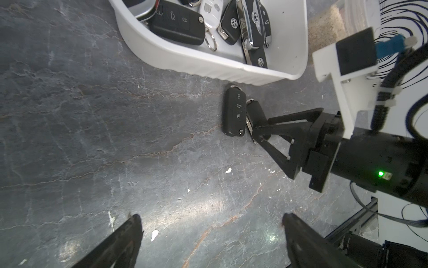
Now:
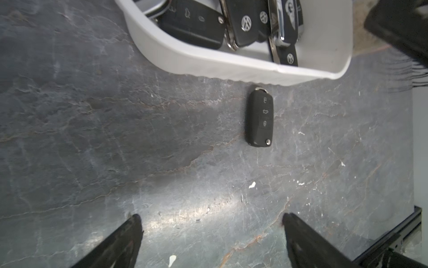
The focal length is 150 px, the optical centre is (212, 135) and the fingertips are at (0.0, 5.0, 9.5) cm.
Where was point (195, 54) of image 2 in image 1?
[176, 51]
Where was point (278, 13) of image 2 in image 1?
[246, 21]
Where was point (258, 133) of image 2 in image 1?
[232, 124]
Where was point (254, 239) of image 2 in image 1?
[230, 219]
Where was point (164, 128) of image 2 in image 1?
[149, 115]
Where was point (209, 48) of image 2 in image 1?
[190, 45]
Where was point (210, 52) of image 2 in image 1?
[190, 50]
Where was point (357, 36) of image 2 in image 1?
[312, 47]
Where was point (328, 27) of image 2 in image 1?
[290, 38]
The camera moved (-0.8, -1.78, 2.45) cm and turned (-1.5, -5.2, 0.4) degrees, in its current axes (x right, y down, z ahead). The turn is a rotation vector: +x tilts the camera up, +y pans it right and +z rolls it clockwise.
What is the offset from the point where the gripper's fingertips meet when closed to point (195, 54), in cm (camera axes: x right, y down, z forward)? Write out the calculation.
In image 1: (176, 51)
Lens distortion: small
Without the rotation = (176, 51) rotated by (1.5, 5.2, -0.4) degrees = (189, 48)
Disparity in x = 189 - 195 = -6 px, too small to triangulate
Estimated depth ≈ 9.0 cm
Right of the camera ≈ -1.0 cm
Down from the camera ≈ -4.5 cm
From the fingertips = (right, down, depth) - fingertips = (-1.0, -4.5, 9.0) - (0.0, 5.0, 9.5) = (-1.0, -9.5, -0.5) cm
Between the fingers? no
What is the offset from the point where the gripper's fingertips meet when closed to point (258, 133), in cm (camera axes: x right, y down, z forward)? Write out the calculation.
In image 1: (232, 124)
Lens distortion: small
Without the rotation = (232, 124) rotated by (1.5, 5.2, -0.4) degrees = (246, 120)
Disparity in y = 120 - 133 = -13 px
Pixels from centre = 120 - 135 = -15 px
Depth = (focal length × move down - pixels from centre × move ahead) / disparity = (150 × (-1.78) - (-15) × 2.45) / (-13) = (-267 - (-36.75)) / (-13) = -230.25 / (-13) = 17.7 cm
Right of the camera = (x - centre x) × depth / focal length = (258 - 212) × 17.7 / 150 = 5.4 cm
Down from the camera = (y - centre y) × depth / focal length = (133 - 135) × 17.7 / 150 = -0.2 cm
From the fingertips = (right, down, depth) - fingertips = (5.4, -0.2, 17.7) - (0.0, 5.0, 9.5) = (5.4, -5.2, 8.2) cm
Between the fingers? no
